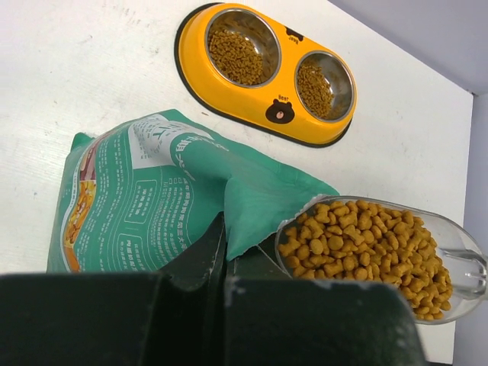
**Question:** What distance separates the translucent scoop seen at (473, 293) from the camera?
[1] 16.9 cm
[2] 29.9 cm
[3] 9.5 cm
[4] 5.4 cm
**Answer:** 1

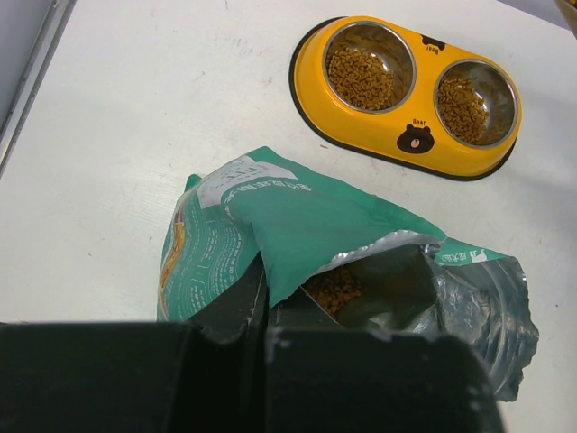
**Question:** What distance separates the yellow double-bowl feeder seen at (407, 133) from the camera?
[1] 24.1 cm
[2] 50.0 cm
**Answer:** 2

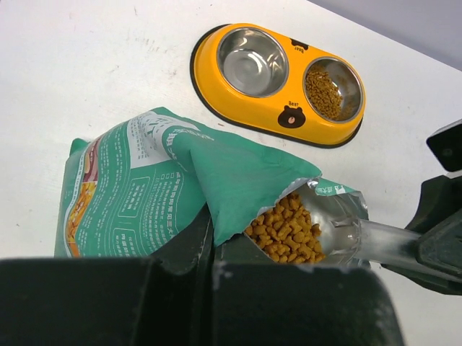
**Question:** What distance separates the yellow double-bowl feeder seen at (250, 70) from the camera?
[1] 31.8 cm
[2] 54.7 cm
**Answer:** 2

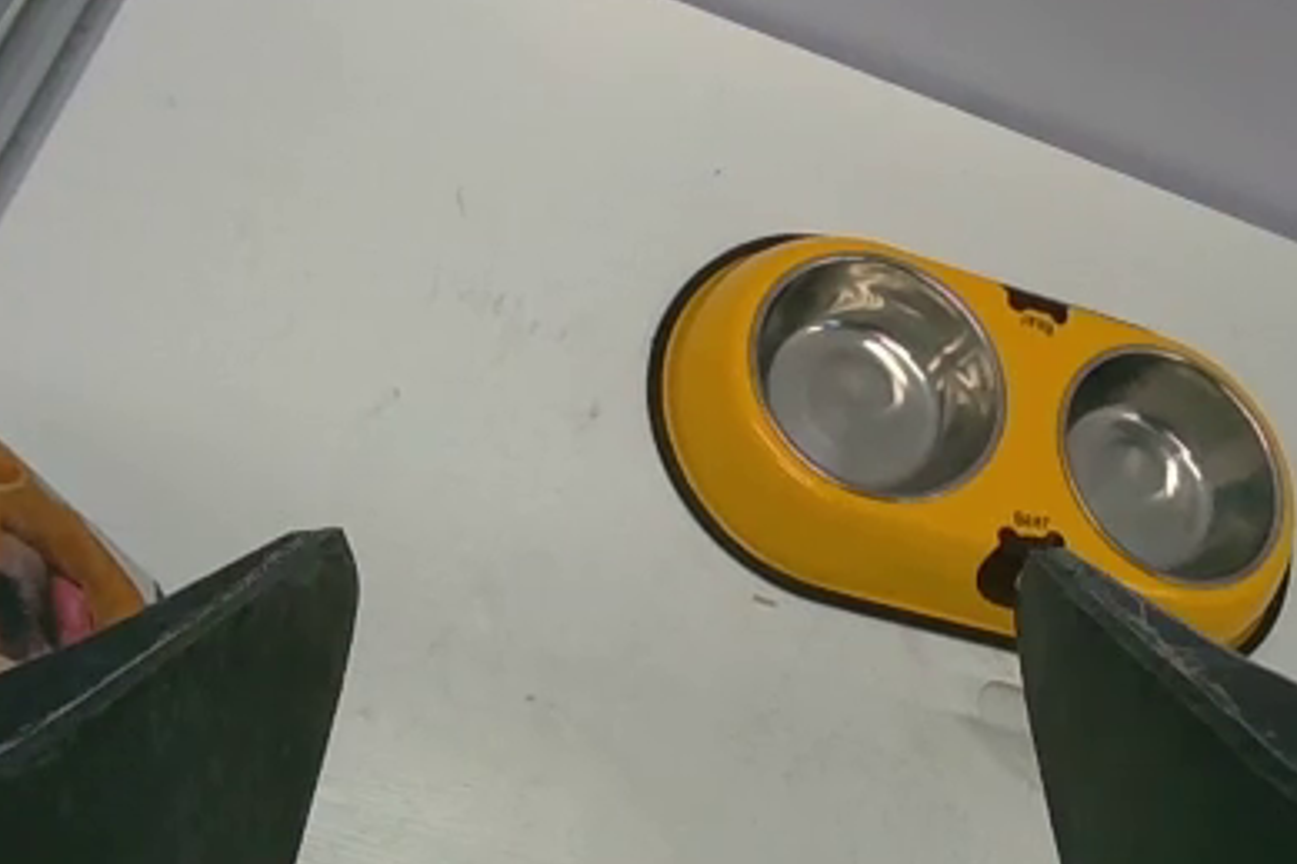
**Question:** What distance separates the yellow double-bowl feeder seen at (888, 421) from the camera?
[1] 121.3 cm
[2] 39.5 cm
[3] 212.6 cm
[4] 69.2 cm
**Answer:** 4

